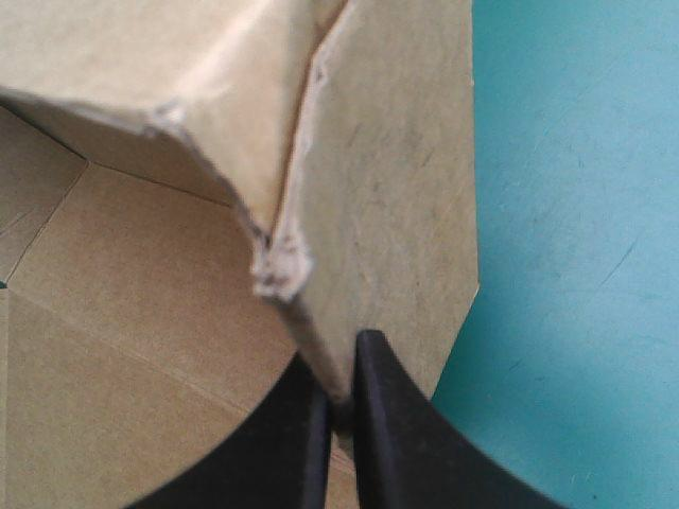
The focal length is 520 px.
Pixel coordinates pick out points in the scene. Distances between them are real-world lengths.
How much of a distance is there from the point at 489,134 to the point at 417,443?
0.27 metres

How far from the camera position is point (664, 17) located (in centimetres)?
29.0

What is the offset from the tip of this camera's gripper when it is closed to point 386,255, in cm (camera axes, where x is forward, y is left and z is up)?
(0.6, -1.0, 2.6)

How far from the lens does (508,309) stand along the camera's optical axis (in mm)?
287

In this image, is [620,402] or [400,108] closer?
[400,108]

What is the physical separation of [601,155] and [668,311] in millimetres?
87

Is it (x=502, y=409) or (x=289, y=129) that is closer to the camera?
(x=289, y=129)

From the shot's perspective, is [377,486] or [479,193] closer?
[377,486]

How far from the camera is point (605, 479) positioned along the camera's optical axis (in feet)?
0.82

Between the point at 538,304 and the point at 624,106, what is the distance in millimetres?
118

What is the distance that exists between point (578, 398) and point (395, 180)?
200mm

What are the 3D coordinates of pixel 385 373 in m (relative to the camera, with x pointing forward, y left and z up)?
(0.096, -0.009, -0.026)

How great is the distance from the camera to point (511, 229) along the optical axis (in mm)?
296

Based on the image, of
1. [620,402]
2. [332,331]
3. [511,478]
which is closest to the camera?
[511,478]

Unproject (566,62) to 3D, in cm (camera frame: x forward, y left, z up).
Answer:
(30.6, -13.2, 9.7)

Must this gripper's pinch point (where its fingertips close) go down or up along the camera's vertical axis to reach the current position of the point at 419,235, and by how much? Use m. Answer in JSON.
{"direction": "up", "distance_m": 0.030}

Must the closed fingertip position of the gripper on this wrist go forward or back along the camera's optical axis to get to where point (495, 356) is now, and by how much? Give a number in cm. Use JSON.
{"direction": "forward", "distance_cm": 16.1}

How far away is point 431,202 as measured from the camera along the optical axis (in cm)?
15.1

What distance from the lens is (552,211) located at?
290 millimetres

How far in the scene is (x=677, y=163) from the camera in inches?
10.65

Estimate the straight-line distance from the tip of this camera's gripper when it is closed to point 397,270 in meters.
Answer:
0.03

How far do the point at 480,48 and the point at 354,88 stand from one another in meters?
0.27

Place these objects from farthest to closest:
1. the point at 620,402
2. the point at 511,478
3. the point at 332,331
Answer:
the point at 620,402
the point at 332,331
the point at 511,478

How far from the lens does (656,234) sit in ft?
0.88

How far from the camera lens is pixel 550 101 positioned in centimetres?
30.5

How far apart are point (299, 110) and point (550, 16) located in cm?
28.9

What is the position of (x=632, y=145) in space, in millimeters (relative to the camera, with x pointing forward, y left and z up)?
(281, -157, 45)
